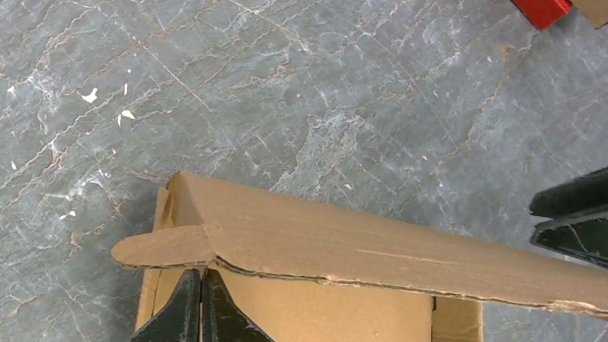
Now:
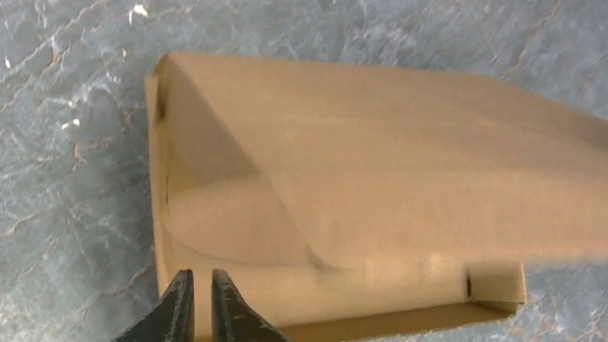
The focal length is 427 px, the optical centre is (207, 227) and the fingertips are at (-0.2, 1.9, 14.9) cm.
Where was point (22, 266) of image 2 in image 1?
out of view
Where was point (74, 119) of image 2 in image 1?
[70, 211]
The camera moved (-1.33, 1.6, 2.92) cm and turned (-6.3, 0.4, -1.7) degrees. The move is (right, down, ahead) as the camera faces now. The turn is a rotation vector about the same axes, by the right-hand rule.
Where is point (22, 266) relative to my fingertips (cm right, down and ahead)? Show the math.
In image 1: out of view, so can't triangulate
Depth ~ 20.4 cm
Right of the camera = (x - centre x) * depth / focal length = (22 - 207) * 20.4 / 427 = -8.8 cm
Down from the camera = (y - centre y) * depth / focal length = (266 - 227) * 20.4 / 427 = 1.9 cm
From the fingertips = (right, down, depth) - fingertips = (-8.8, 1.9, 20.4) - (-0.2, 1.9, 14.9) = (-8.6, 0.0, 5.5) cm
Between the fingers? no
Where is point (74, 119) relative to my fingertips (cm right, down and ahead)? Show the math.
In image 1: (70, 211)
Lens distortion: small
With the camera's turn undone = (70, 211) rotated by (6.3, -0.4, 1.7) degrees = (66, 159)
Shift in y = 159 - 119 = 40 px
Pixels from centre = 159 - 227 = -68 px
Depth = (focal length * move down - pixels from centre * move ahead) / shift = (427 * 1.6 - (-68) * 2.92) / 40 = (683.2 - (-198.56)) / 40 = 881.76 / 40 = 22.0 cm
Right of the camera = (x - centre x) * depth / focal length = (74 - 207) * 22.0 / 427 = -6.9 cm
Down from the camera = (y - centre y) * depth / focal length = (119 - 227) * 22.0 / 427 = -5.6 cm
From the fingertips = (right, down, depth) - fingertips = (-6.9, -5.6, 22.0) - (-0.2, 1.9, 14.9) = (-6.7, -7.5, 7.1) cm
Between the fingers? no
